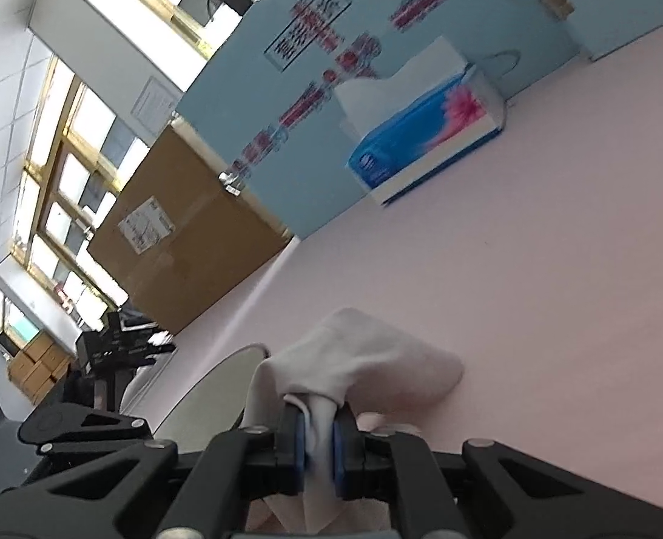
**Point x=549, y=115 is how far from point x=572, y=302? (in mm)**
234

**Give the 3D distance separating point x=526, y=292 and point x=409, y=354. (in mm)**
70

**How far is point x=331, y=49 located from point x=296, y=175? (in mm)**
184

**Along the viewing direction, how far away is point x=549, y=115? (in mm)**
323

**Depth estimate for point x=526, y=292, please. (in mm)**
184

